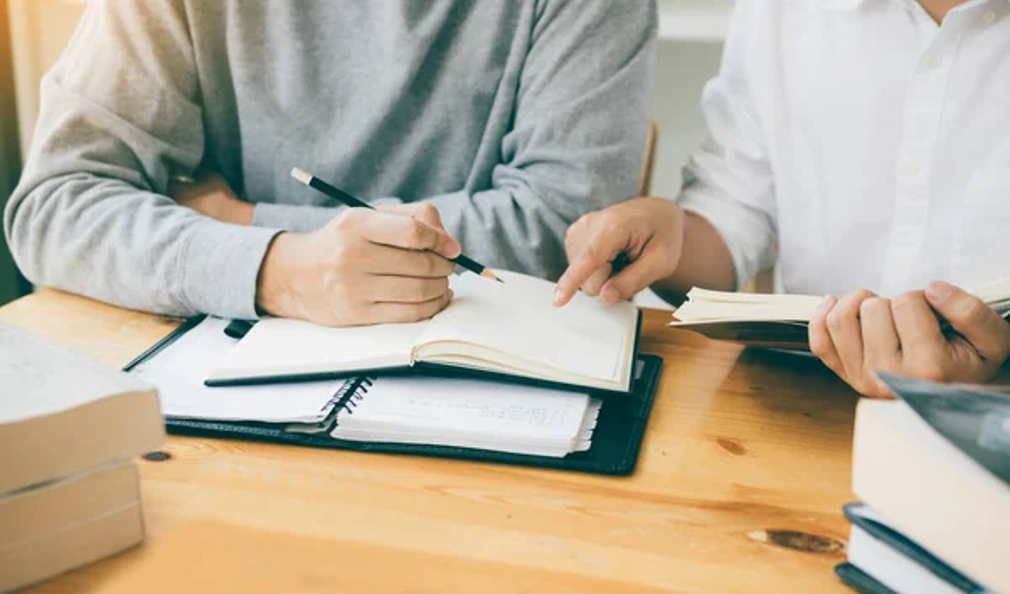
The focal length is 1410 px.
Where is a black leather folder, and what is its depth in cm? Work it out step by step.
Pixel: (595, 460)
Edge pixels: (125, 369), (640, 434)
Size in the image = sqrt((640 - 125)^2 + (434 - 369)^2) = 519 px
Actual size: about 32.0 cm
Depth = focal length * actual size / size in the image = 1410 * 32.0 / 519 = 86.9 cm
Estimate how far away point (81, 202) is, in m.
1.067
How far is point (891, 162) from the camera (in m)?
1.125
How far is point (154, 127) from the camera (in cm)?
114.6
